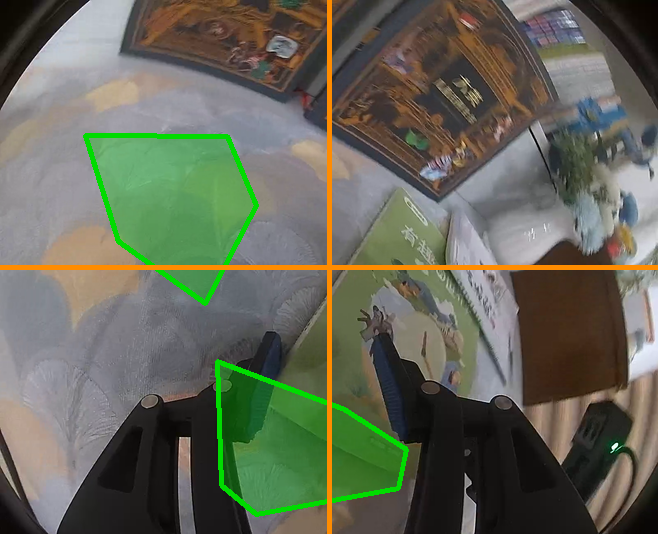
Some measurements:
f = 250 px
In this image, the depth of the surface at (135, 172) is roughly 10.4 cm.
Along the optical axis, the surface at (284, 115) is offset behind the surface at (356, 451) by 7.1 cm.
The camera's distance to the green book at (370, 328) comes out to 15.1 cm.
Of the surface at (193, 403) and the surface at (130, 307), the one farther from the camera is the surface at (130, 307).
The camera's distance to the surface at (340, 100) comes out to 18.5 cm.
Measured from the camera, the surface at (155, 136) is 11.7 cm away.
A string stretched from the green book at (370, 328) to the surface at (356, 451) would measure 7.7 cm.
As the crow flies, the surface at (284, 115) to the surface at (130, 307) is 19.2 cm.
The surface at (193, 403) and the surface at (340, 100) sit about 23.6 cm from each other.
